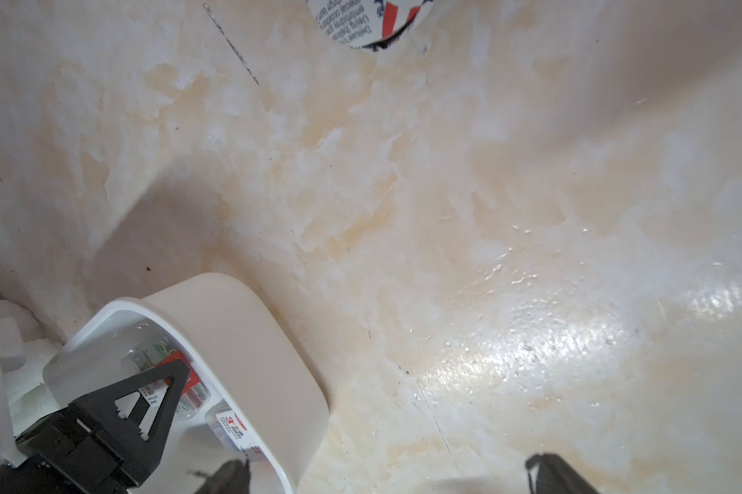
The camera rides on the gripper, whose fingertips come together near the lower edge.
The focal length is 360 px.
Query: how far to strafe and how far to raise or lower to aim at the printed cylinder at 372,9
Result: Left by 0.6 centimeters, then up by 11.2 centimeters.
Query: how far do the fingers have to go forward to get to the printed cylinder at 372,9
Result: Around 8.4 centimeters.
